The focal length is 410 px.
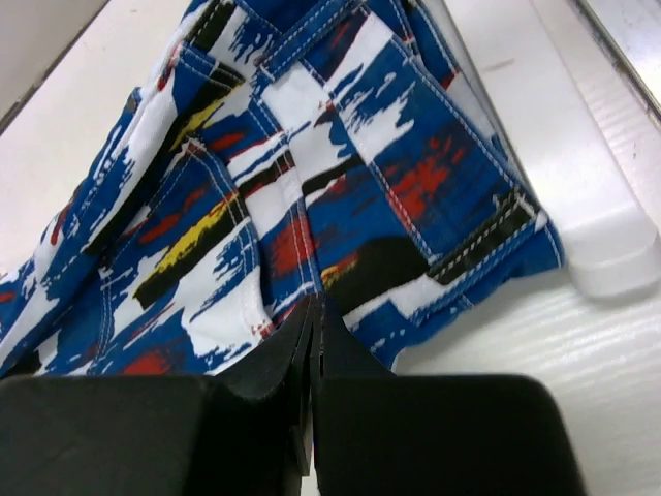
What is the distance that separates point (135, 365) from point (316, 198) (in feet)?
0.51

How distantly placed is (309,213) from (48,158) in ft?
1.14

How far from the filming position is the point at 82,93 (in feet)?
1.24

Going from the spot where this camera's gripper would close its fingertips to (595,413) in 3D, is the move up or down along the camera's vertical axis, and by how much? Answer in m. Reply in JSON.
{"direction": "down", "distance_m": 0.044}

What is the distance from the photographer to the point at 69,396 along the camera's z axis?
33 mm

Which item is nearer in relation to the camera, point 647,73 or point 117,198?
point 647,73

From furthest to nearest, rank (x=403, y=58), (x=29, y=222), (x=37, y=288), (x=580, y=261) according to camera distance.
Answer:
(x=29, y=222), (x=37, y=288), (x=403, y=58), (x=580, y=261)

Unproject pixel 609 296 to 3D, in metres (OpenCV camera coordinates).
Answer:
(0.099, 0.016, 0.144)

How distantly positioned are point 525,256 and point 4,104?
1.887ft

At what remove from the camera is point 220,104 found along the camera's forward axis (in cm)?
22.1

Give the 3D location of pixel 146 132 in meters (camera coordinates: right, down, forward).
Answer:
(-0.094, -0.059, 0.204)

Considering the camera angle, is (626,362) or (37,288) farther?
(37,288)

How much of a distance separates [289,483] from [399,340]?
3.69 inches

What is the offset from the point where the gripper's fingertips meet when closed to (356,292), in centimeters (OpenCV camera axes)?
(1.5, -0.2, 1.8)

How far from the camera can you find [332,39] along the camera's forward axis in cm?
19.5

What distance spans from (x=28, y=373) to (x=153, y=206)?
19.5 centimetres

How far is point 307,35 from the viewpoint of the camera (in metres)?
0.20

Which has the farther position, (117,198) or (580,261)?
(117,198)

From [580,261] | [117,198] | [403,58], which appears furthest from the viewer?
[117,198]

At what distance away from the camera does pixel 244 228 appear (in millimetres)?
216

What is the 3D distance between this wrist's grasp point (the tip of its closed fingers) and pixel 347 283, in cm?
2.5

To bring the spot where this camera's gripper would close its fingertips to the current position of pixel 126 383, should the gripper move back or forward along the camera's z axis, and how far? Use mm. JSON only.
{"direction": "back", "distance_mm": 115}

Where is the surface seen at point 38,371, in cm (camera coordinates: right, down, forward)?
(-23.2, 9.5, 31.8)

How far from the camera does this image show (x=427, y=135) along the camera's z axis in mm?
164

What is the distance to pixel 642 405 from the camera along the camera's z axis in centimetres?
14.9

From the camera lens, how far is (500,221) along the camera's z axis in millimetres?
143

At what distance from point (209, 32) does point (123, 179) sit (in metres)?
0.09
